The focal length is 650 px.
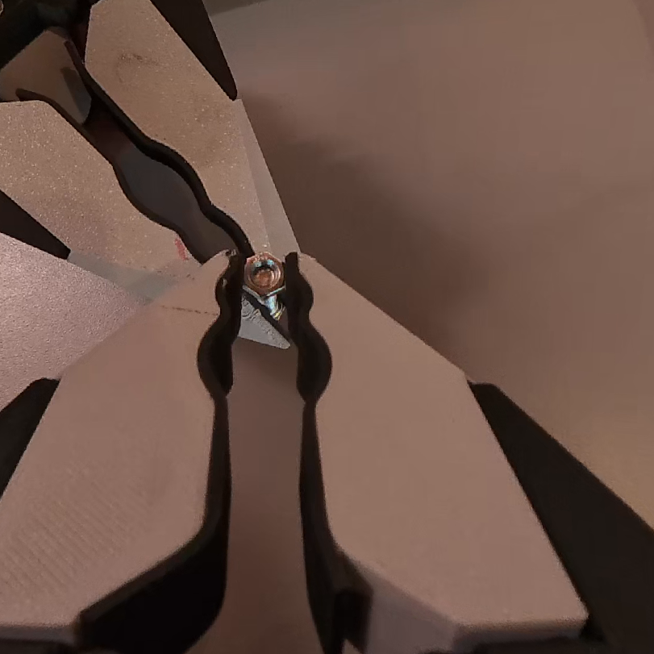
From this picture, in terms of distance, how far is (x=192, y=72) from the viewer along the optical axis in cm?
16.6

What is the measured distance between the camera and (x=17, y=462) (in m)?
0.078

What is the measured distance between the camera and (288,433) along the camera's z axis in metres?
0.270

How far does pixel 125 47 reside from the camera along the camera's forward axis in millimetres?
162

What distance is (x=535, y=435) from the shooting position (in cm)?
9.0

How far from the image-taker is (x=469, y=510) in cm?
7.8

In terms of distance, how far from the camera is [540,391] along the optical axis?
275mm
